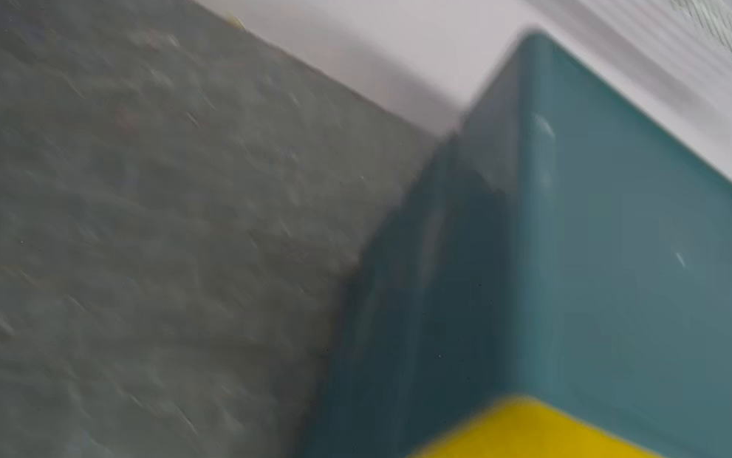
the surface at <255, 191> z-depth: 41.0 cm.
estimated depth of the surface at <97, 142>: 37.7 cm.
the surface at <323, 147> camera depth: 46.9 cm.
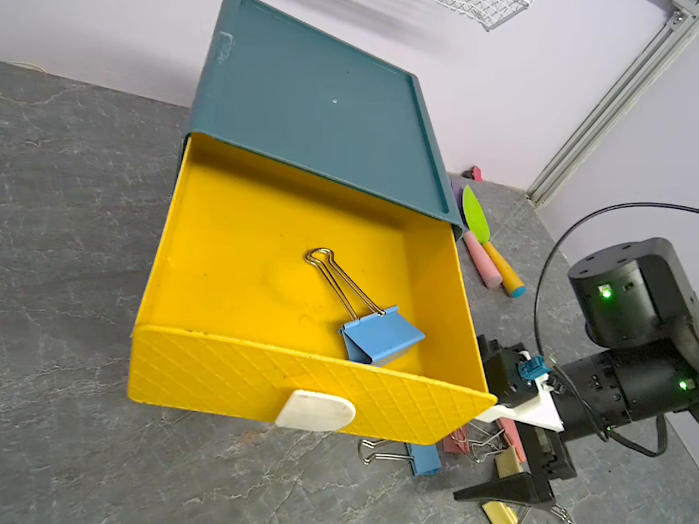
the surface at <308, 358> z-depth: 20.4 cm.
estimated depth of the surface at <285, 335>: 27.0 cm.
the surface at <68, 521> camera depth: 29.6 cm.
